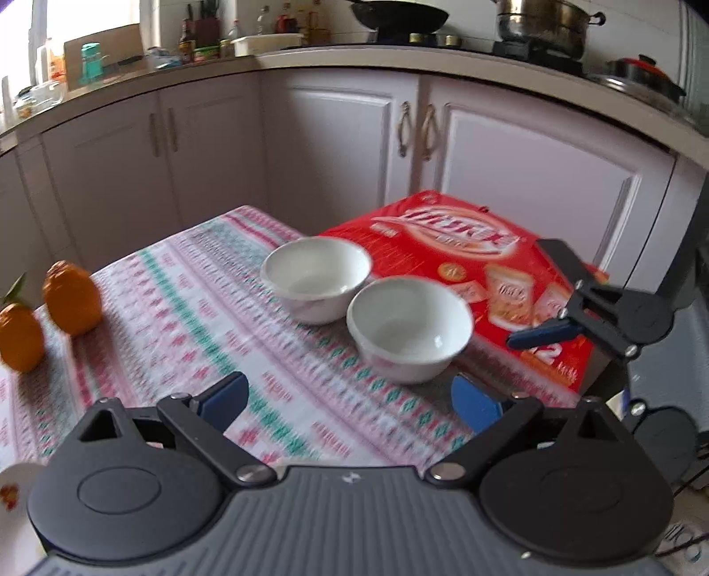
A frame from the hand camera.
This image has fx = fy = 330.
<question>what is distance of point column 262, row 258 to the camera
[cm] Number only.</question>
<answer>43.6</answer>
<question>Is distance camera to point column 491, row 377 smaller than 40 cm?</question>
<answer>yes</answer>
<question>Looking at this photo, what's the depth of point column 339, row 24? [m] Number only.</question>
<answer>1.099</answer>
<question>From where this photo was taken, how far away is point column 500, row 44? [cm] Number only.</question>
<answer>63.5</answer>
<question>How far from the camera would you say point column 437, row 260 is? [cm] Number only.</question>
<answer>46.2</answer>
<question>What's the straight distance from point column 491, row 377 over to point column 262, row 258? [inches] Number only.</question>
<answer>12.6</answer>
